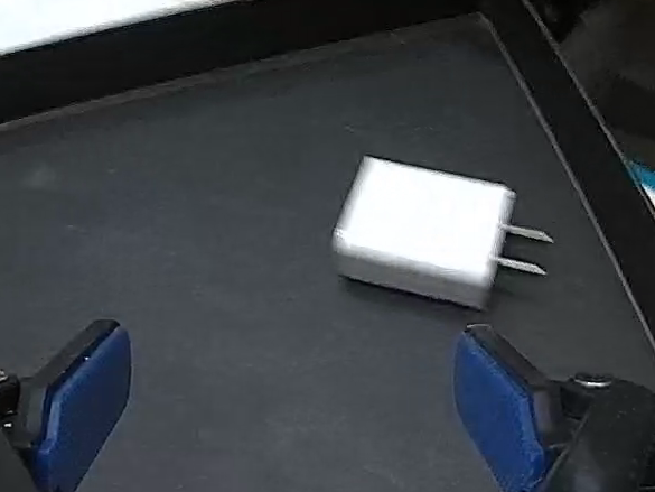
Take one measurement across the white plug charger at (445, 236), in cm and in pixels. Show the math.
Real size ≈ 5.0 cm
Opposite edges: (340, 212), (504, 250)
Apparent size = √((504 − 340)² + (250 − 212)²) = 168 px
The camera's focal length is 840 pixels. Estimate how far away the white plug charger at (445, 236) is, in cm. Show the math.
Depth = focal length × real size ÷ apparent size = 840 × 5.0 ÷ 168 = 25.0 cm
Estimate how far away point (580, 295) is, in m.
0.240
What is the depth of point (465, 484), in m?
0.206
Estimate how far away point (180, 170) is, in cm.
29.4
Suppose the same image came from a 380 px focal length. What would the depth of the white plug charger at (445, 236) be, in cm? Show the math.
Depth = focal length × real size ÷ apparent size = 380 × 5.0 ÷ 168 = 11.3 cm
